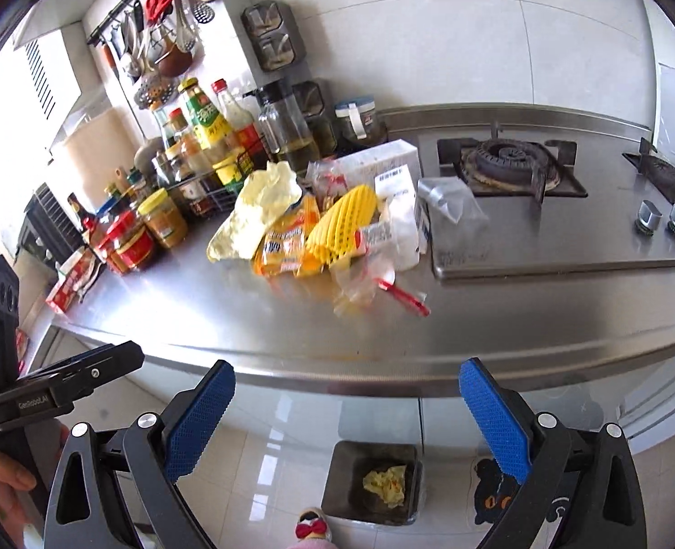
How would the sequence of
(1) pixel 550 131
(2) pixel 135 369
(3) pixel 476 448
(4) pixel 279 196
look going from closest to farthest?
(2) pixel 135 369 → (4) pixel 279 196 → (1) pixel 550 131 → (3) pixel 476 448

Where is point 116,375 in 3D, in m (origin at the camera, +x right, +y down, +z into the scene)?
(-0.131, 0.057, 0.118)

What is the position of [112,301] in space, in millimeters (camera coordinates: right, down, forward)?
(-475, 50, 443)

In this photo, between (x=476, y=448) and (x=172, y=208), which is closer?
(x=172, y=208)

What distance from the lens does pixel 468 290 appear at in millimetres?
232

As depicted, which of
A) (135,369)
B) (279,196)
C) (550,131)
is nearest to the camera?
(135,369)

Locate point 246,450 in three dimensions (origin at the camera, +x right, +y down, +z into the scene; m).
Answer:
(-0.378, 0.712, 0.930)

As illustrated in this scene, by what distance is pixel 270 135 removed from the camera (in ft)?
1.386

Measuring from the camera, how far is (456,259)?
9.70 inches

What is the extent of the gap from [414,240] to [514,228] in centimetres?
12.3

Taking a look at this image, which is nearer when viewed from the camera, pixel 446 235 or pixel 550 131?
pixel 446 235

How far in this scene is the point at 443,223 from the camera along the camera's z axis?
289 mm

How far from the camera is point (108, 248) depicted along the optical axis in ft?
1.501

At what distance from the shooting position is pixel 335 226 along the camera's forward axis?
25.1 cm

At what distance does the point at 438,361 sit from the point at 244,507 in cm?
109.3

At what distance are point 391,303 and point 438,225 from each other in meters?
0.107

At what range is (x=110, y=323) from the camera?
38.5 cm

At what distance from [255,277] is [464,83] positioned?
603 mm

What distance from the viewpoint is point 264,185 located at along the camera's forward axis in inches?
12.43

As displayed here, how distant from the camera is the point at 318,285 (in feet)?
0.959

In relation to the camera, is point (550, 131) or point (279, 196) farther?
point (550, 131)

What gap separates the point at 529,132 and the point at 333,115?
436 mm

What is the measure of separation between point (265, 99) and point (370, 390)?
1.484ft
